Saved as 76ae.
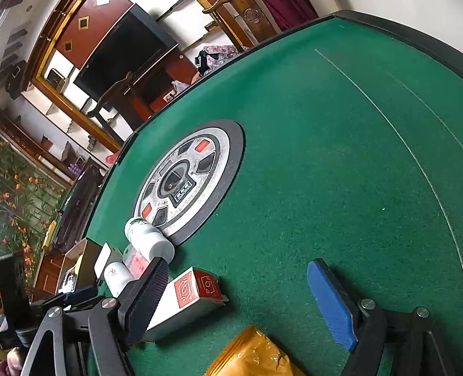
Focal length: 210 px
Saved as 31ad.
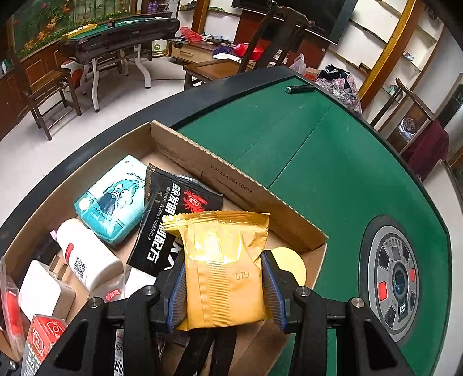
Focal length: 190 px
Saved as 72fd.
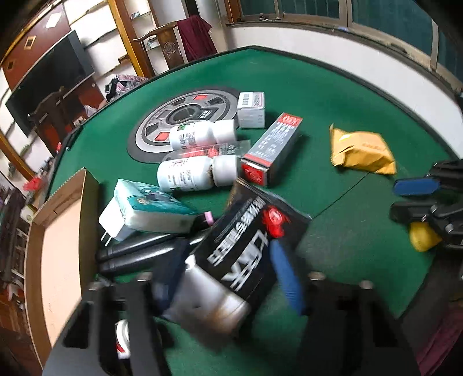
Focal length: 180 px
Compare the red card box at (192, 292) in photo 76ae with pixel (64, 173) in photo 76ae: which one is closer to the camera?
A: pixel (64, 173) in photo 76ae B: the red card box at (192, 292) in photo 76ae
B

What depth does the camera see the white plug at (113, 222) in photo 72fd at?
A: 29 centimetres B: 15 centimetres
B

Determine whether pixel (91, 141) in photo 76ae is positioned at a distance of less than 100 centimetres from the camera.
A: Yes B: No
B

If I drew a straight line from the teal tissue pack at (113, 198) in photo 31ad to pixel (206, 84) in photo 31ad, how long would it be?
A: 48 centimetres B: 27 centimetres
B

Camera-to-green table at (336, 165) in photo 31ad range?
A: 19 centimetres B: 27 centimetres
B

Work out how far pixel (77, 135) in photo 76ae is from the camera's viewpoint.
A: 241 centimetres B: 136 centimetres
A

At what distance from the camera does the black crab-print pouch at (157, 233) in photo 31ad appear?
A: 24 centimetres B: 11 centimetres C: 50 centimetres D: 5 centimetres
B

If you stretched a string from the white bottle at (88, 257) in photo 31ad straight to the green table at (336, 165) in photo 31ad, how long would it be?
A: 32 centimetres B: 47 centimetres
A

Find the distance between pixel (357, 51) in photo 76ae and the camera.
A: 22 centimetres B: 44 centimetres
A

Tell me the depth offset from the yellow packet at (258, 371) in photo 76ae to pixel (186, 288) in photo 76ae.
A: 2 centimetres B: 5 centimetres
B

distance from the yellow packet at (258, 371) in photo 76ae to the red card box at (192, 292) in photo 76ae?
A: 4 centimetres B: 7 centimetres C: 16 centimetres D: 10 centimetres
B

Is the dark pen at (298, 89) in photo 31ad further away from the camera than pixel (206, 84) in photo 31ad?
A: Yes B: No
A

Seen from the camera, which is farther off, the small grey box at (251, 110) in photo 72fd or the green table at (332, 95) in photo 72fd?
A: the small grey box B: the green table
B

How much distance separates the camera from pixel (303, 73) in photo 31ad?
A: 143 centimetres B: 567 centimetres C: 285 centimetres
A

